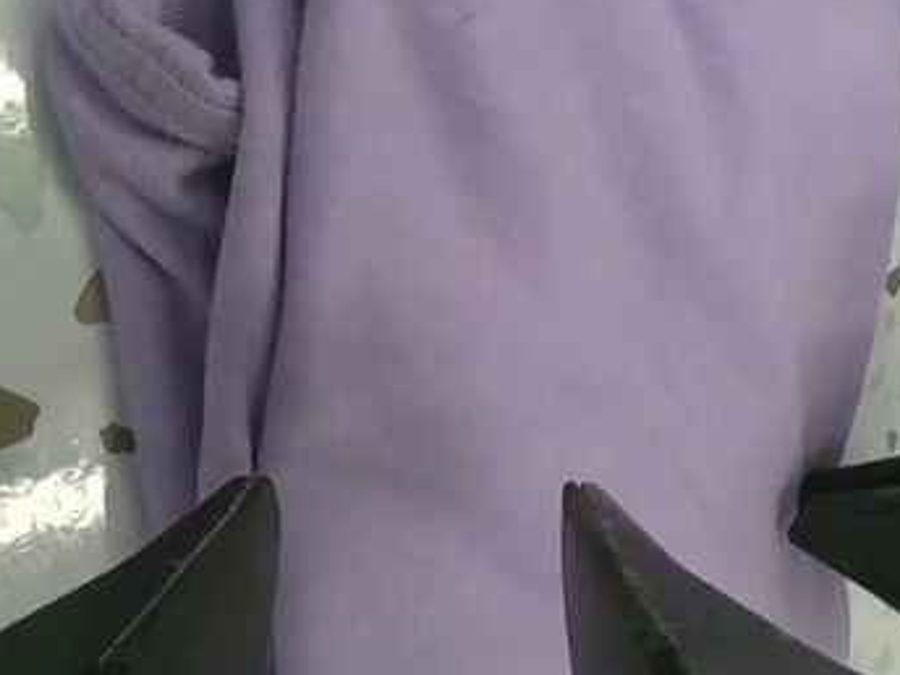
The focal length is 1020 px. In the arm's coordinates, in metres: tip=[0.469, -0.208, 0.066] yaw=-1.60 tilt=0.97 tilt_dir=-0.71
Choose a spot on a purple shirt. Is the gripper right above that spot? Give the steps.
Purple shirt: at (508, 218)
Where the gripper would land: (300, 457)
Error right in the image ≈ 0.047 m
Error up in the image ≈ 0.038 m
Image right, in the arm's axes = (cos(yaw), sin(yaw)) = (cos(-1.60), sin(-1.60)) = (-0.029, -1.000)
Image up, in the arm's axes = (-sin(yaw), cos(yaw)) = (1.000, -0.029)
Move = error right × image right + error up × image up = 0.047 × (-0.029, -1.000) + 0.038 × (1.000, -0.029) = (0.037, -0.048) m
New position = tip + move = (0.469, -0.208) + (0.037, -0.048) = (0.506, -0.256) m
Distance to move = √(0.037² + (-0.048)²) = 0.061 m
Lined up (within 0.02 m)? 0.061 ≥ 0.02, so no
